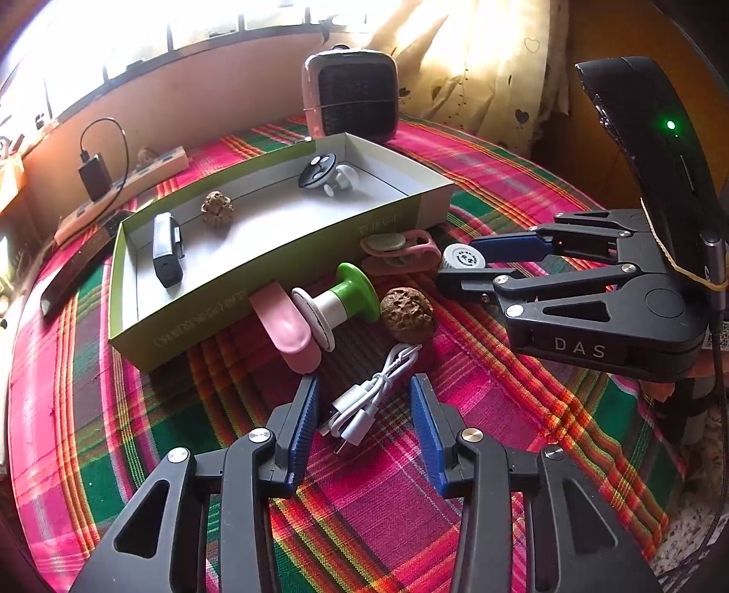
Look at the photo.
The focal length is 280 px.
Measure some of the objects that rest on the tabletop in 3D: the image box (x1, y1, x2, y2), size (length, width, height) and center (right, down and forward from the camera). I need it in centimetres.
1. pink plastic object: [250, 282, 321, 374]; [4.5, 1.7, 2.5]; [-3.7, 1.8, 13.0] cm

